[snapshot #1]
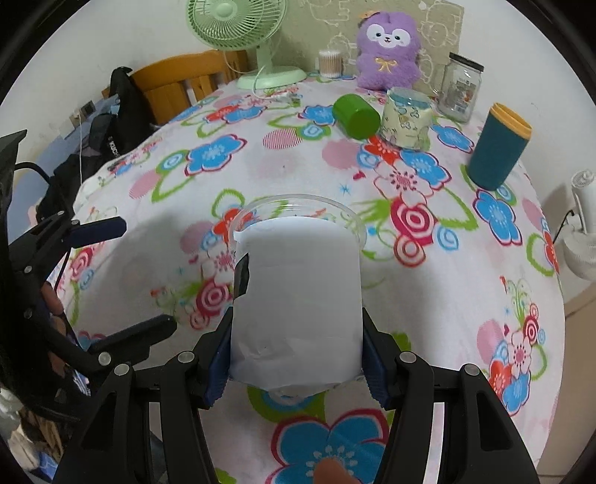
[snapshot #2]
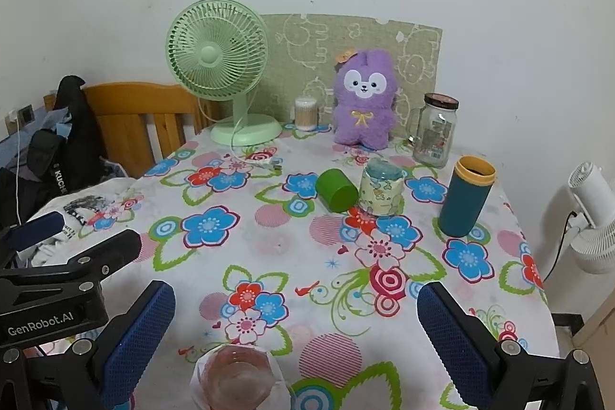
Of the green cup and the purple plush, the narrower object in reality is the green cup.
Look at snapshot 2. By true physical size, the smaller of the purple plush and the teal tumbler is the teal tumbler.
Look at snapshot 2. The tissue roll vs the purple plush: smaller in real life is the tissue roll.
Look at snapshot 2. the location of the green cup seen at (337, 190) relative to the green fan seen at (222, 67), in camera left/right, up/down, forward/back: 19.6 centimetres right, 23.8 centimetres down and 9.4 centimetres back
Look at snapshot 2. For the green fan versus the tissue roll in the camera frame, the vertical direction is up.
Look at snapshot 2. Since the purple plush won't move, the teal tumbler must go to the left in the image to meet it.
